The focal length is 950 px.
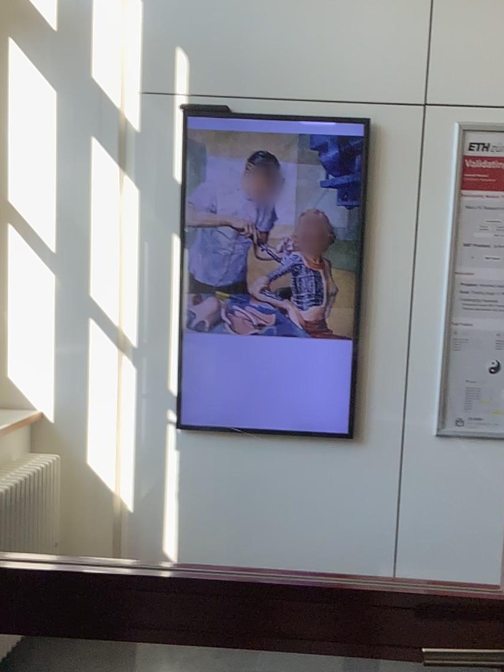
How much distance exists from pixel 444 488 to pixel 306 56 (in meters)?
1.80

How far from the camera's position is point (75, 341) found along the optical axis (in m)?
3.95

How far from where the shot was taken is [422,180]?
148 inches

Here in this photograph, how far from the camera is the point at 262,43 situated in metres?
3.80

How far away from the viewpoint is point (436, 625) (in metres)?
1.15

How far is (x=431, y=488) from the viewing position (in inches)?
151

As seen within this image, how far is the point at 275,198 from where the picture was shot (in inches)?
150

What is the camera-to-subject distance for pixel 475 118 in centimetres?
372

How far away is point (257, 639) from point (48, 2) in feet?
10.6

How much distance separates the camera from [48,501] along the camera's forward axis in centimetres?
395

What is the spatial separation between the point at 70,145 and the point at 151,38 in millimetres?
522

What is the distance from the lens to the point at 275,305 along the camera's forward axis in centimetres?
388

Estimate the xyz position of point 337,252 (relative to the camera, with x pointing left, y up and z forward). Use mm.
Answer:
(-340, 331, 3794)

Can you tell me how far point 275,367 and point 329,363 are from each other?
0.22 metres

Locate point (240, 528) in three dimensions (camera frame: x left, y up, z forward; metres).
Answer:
(0.05, -0.80, 3.92)

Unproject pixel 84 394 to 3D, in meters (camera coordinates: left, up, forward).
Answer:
(0.69, -0.24, 3.96)
